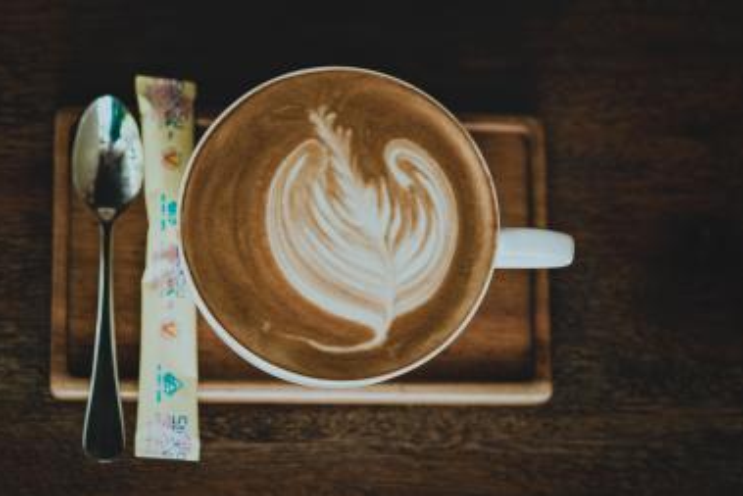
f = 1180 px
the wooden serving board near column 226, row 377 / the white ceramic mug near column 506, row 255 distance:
109 millimeters
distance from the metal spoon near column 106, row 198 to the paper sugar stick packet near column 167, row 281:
37 millimeters
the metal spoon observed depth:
426 millimeters
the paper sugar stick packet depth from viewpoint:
426 millimeters
